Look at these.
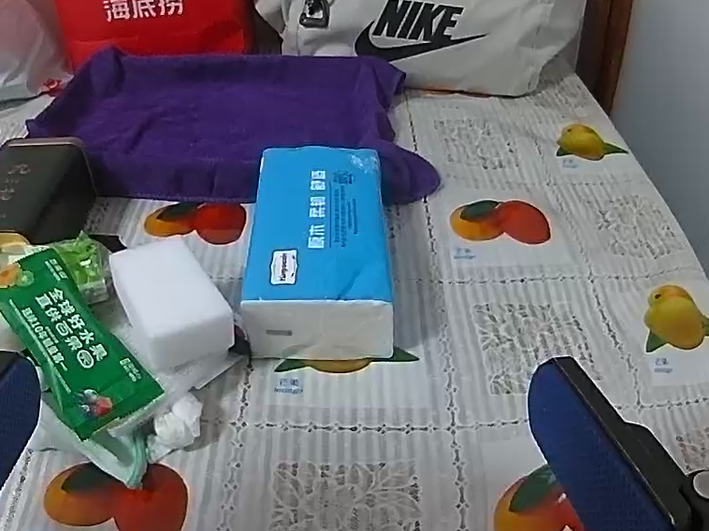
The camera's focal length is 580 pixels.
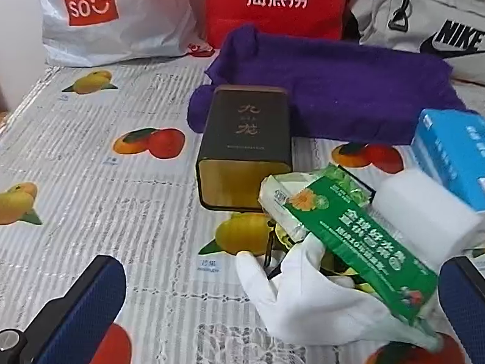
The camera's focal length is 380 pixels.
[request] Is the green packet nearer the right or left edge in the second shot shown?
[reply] Right
